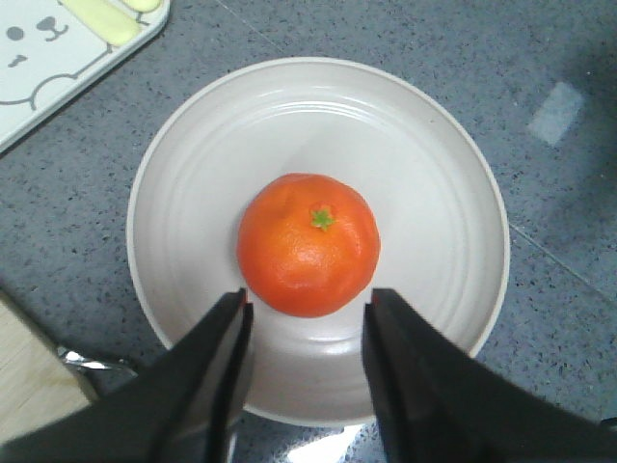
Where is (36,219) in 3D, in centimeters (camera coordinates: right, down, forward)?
(-14.4, 0.5, 25.1)

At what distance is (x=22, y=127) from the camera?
0.26m

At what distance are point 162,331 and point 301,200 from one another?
0.311 feet

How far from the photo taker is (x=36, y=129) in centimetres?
26.7

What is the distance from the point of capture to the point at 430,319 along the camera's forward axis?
260 mm

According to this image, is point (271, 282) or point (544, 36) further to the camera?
point (544, 36)

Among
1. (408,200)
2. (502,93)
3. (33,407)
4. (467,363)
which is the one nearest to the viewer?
(467,363)

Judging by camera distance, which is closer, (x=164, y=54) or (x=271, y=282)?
(x=271, y=282)

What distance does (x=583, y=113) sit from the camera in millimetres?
317

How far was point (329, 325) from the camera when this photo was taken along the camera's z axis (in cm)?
25.2

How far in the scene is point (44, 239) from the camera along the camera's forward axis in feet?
0.81

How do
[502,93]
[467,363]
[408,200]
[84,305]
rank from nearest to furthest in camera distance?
[467,363], [84,305], [408,200], [502,93]

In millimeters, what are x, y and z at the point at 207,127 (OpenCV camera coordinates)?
(-56, -46, 263)

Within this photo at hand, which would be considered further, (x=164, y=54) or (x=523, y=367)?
(x=164, y=54)

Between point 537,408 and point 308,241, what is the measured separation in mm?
143

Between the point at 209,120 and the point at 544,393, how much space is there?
0.23 m

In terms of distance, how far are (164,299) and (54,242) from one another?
6.5 cm

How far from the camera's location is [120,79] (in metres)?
0.28

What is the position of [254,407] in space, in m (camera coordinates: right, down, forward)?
(-0.026, 0.092, 0.221)

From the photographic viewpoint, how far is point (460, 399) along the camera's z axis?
70 mm

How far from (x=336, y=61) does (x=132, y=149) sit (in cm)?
12.8

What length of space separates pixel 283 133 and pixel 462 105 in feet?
0.39

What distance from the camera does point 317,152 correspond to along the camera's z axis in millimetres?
285
